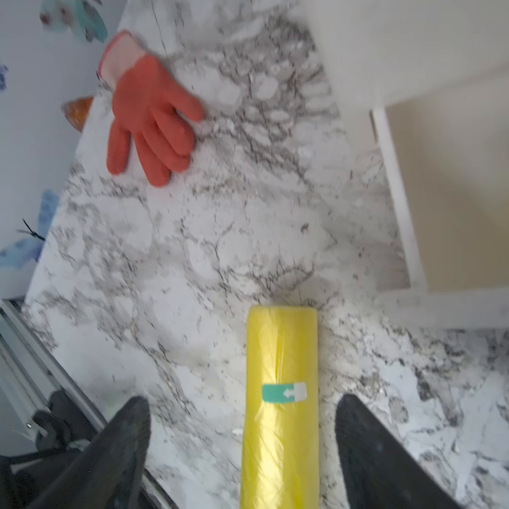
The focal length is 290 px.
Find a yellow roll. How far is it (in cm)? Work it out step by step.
Location: (279, 464)
Edges: (246, 407), (317, 407)
Span in pixels = 317 - 246 = 71 px
Actual span ≈ 4.5 cm
Distance from the camera = focal length · actual span / span in pixels = 290 · 4.5 / 71 = 18.4 cm
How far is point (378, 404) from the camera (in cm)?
19.1
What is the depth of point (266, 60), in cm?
27.7
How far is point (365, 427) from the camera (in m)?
0.08
